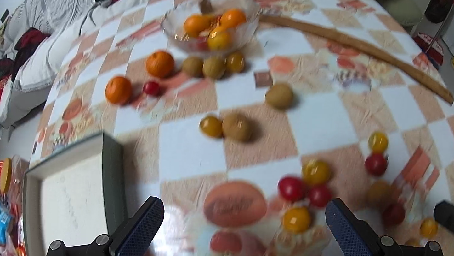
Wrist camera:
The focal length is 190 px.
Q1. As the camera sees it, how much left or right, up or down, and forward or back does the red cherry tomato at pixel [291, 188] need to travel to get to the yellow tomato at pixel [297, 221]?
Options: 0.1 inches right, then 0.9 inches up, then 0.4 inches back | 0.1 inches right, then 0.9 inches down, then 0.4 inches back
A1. 0.1 inches right, then 0.9 inches down, then 0.4 inches back

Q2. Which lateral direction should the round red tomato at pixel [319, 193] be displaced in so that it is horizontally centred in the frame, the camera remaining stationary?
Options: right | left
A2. left

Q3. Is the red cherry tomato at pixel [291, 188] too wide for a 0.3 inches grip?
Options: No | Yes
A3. Yes

